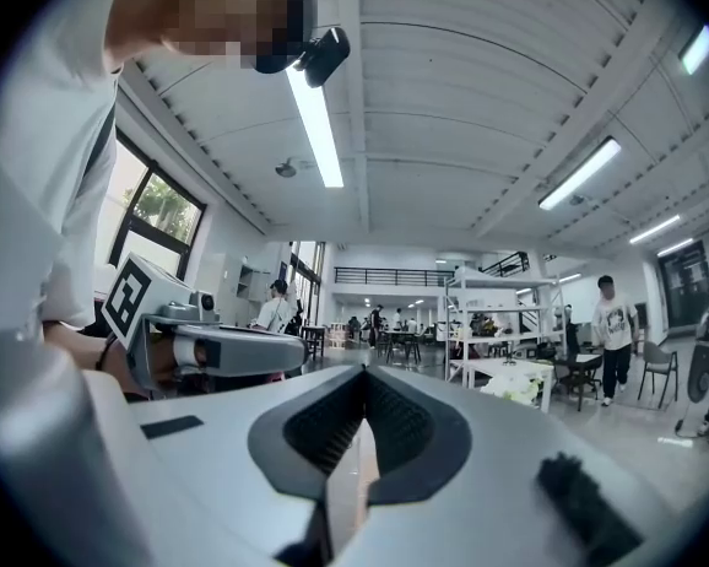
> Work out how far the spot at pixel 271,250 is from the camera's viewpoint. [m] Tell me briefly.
Somewhere near 3.71 meters.
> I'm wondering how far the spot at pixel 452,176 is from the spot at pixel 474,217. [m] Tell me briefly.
They're about 1.13 meters apart.
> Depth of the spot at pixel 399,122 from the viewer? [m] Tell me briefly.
It's roughly 1.31 meters from the lens.
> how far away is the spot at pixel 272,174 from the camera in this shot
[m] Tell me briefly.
I'd say 2.10 meters.
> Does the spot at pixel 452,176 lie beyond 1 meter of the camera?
yes
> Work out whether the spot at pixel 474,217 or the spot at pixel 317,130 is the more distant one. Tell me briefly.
The spot at pixel 474,217, it's more distant.
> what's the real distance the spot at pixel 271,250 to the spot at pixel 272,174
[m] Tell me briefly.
Around 1.89 meters, point to point.
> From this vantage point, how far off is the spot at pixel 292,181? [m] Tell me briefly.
Maybe 2.23 meters.
